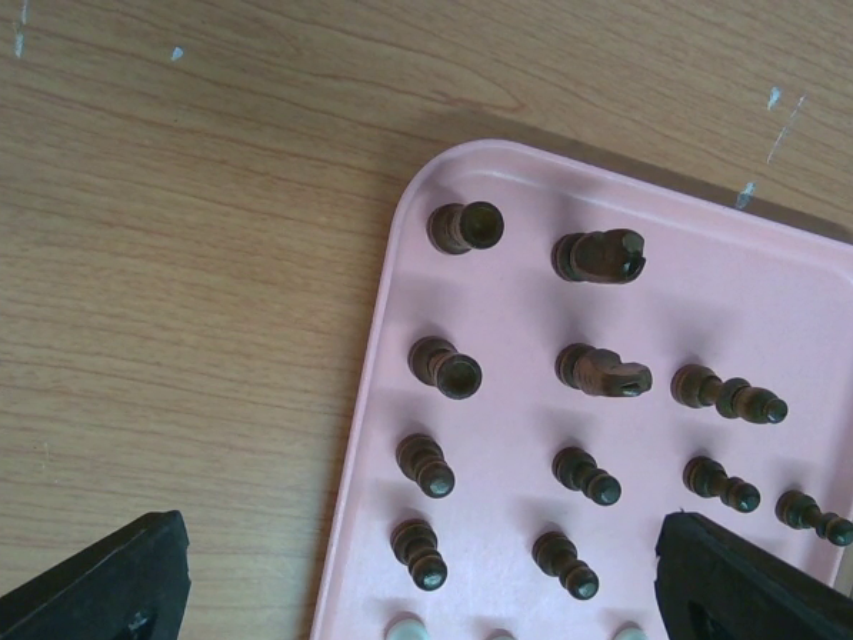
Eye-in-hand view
**Question:** Is the gripper to the left of the pink tray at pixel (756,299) in the image? (Y/N)
**Answer:** Y

**Question:** In the direction the gripper is pointing, how far off is the pink tray? Answer in a sentence.
**Answer:** The gripper's remaining advance to be level with the pink tray is 5.4 inches.

